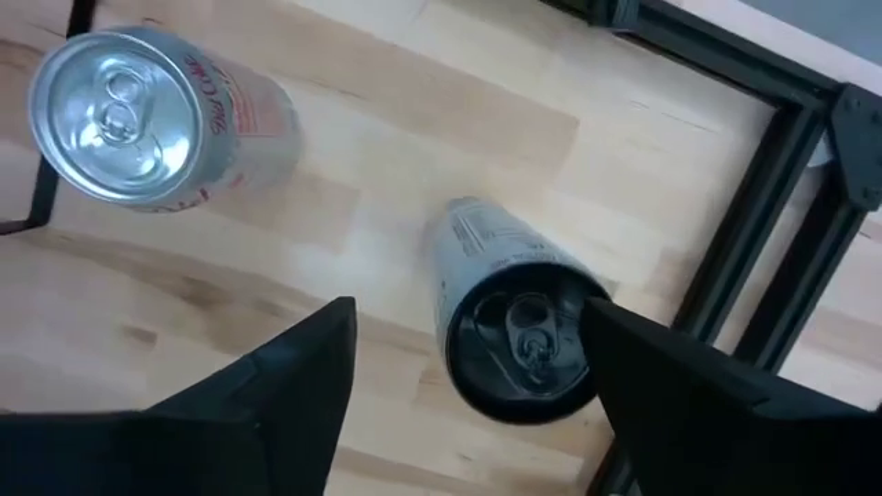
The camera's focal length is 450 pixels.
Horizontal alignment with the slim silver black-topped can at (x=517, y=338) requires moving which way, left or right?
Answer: Right
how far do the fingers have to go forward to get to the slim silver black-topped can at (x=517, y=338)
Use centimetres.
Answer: 2.3 centimeters
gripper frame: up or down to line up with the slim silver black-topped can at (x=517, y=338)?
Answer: Down
